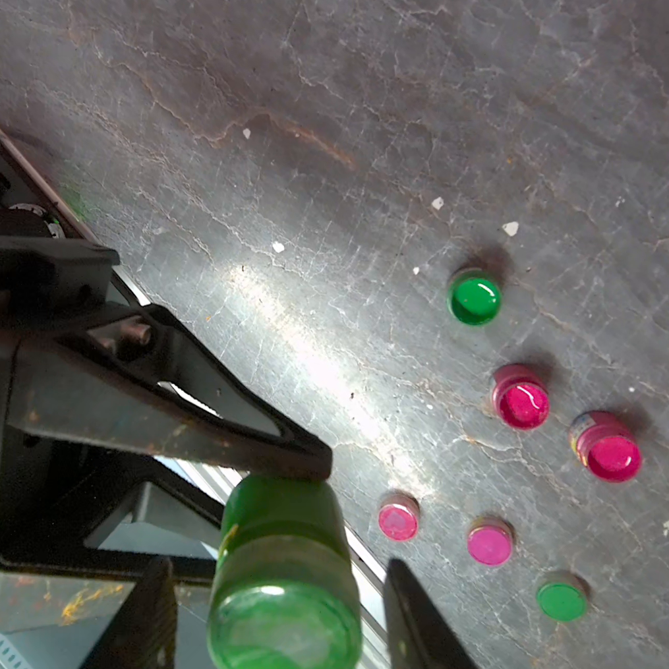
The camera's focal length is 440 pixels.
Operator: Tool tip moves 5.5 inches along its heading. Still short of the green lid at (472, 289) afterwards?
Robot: yes
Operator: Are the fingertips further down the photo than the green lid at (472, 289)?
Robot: yes
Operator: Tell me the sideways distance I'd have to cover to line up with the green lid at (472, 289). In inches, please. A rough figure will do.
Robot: right by 5 inches
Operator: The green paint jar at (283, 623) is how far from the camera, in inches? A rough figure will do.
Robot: 4 inches
